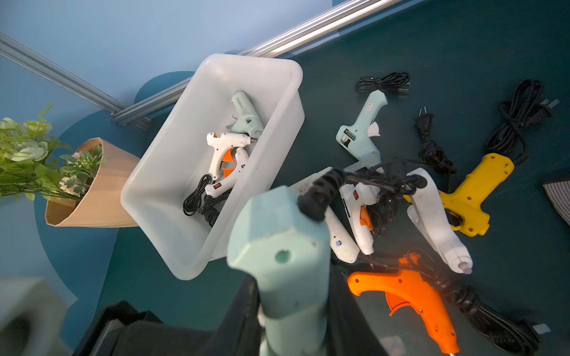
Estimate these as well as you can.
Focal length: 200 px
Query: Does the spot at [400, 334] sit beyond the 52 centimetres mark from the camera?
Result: no
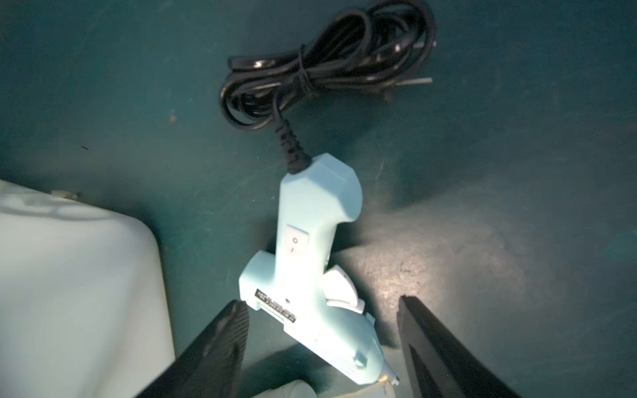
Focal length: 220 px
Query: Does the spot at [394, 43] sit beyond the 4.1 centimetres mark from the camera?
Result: yes
